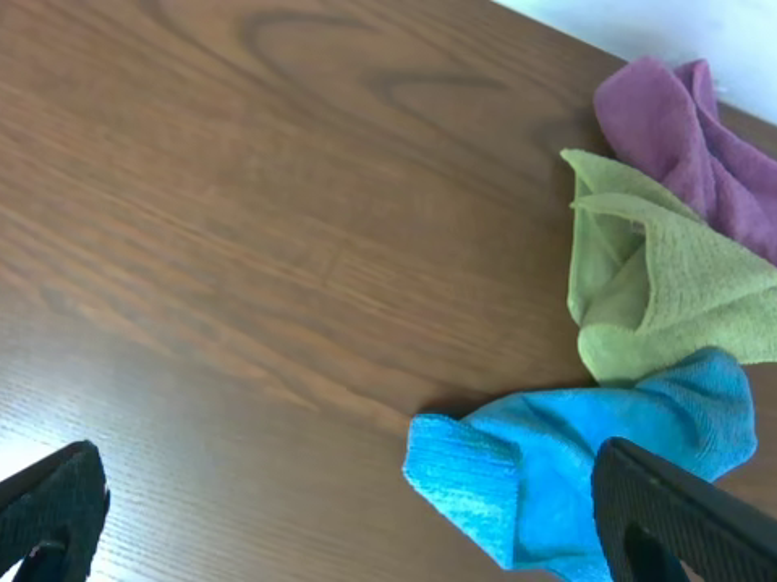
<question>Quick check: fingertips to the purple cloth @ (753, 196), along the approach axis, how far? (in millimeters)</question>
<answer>The axial distance from the jaws to the purple cloth @ (753, 196) is 310 mm.</answer>
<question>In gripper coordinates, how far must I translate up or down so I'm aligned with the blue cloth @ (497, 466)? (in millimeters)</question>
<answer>The up/down move of the end effector in its own frame that lines it up with the blue cloth @ (497, 466) is 164 mm down.</answer>
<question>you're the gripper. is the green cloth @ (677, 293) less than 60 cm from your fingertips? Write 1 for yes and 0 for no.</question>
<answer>1</answer>
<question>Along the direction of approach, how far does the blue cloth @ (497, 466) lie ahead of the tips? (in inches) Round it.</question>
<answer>Moving straight along its axis, the tool tip reaches the level of the blue cloth @ (497, 466) after 7 in.</answer>
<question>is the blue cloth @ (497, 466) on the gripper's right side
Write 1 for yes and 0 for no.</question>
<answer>1</answer>
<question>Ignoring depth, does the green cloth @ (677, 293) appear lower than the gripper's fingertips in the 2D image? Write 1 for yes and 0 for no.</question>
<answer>0.</answer>
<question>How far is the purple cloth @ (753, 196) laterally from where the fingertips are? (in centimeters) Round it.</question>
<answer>To be in line with the purple cloth @ (753, 196), the fingertips should slide 31 cm right.</answer>
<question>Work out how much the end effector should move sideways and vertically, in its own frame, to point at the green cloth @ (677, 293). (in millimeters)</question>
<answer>In gripper coordinates, pointing the fingers straight at the green cloth @ (677, 293) calls for a shift of 203 mm right and 63 mm down.</answer>
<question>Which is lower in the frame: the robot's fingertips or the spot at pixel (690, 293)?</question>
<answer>The robot's fingertips are lower in the frame.</answer>
